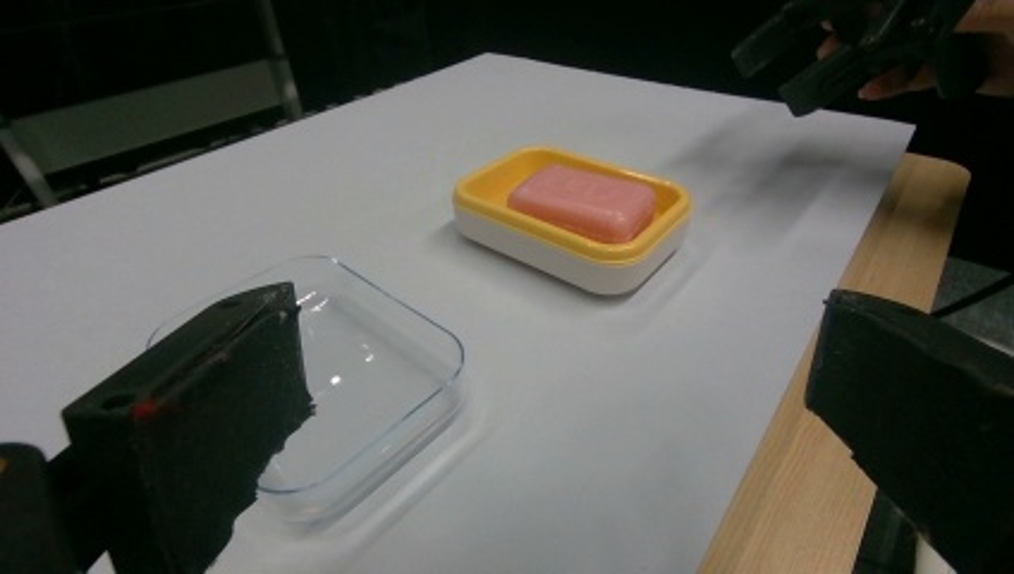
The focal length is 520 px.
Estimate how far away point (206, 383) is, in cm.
6.5
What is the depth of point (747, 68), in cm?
37.7
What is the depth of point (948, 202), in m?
0.365
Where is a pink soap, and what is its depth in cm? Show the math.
Position in the image: (596, 204)
Edge pixels: (515, 189), (650, 218)
Apparent size = √((650 − 515)² + (218 − 189)²) = 138 px
Actual size ≈ 8.0 cm
Distance from the camera = focal length × actual size / apparent size = 520 × 8.0 / 138 = 30.1 cm
